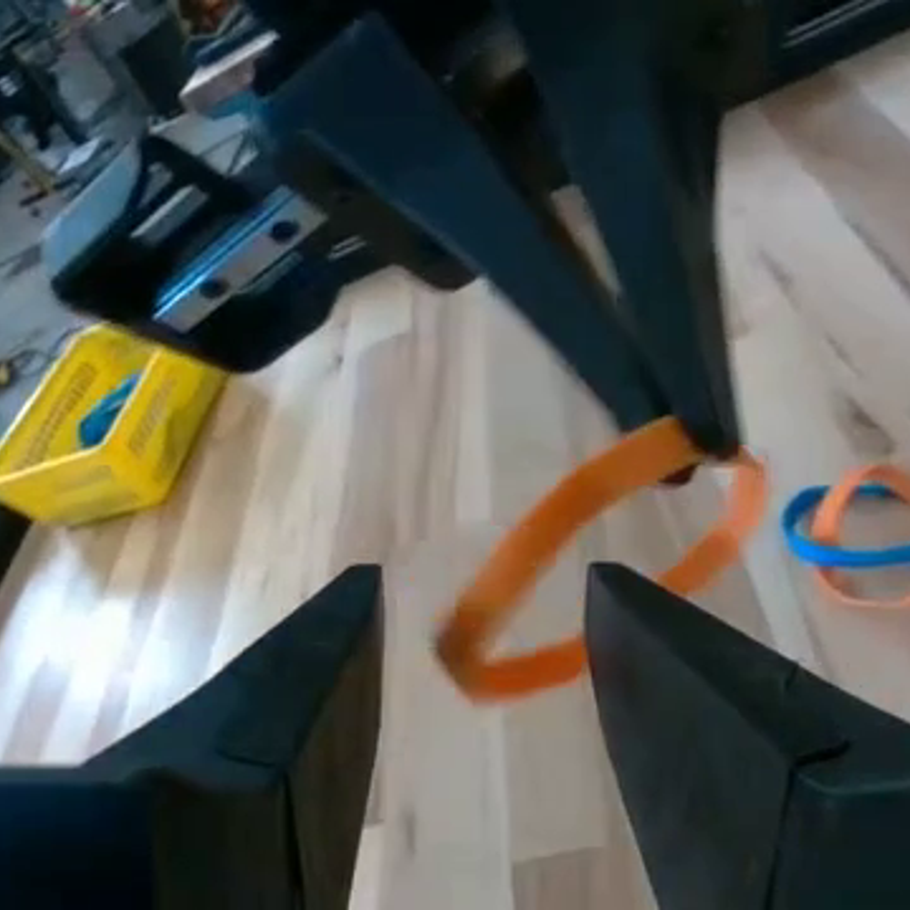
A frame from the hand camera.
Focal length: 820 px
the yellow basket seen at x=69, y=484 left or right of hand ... Left
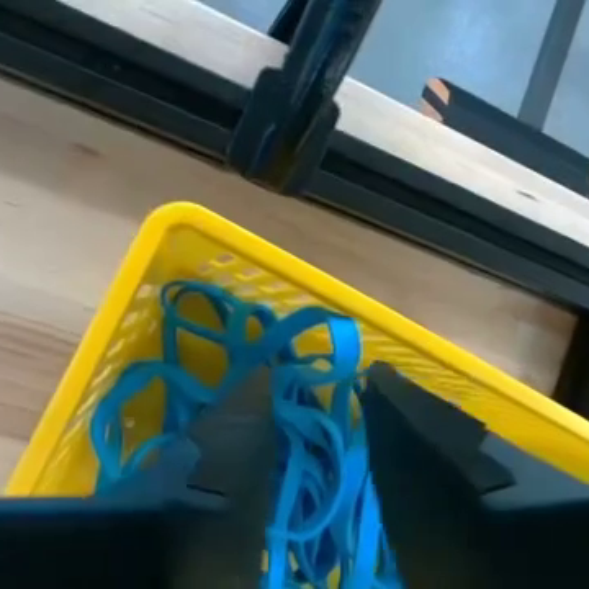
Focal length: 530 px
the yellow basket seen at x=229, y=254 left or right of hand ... Left
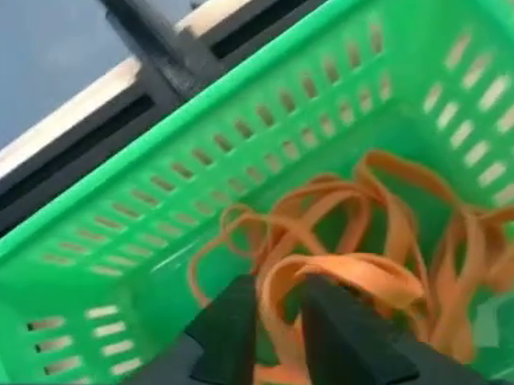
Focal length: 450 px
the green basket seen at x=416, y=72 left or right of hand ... Right
